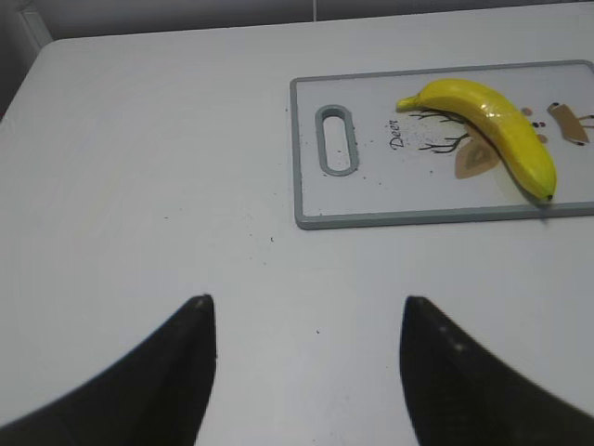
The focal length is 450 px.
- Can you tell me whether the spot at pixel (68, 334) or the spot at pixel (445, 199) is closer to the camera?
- the spot at pixel (68, 334)
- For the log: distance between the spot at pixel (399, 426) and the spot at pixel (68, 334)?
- 26.5 centimetres
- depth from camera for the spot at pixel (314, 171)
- 46.1 centimetres
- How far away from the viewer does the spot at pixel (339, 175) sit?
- 45.5 centimetres
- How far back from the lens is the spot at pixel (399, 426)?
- 31.3 centimetres
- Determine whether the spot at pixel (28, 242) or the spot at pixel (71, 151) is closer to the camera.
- the spot at pixel (28, 242)
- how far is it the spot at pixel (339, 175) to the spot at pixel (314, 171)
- 2.6 centimetres
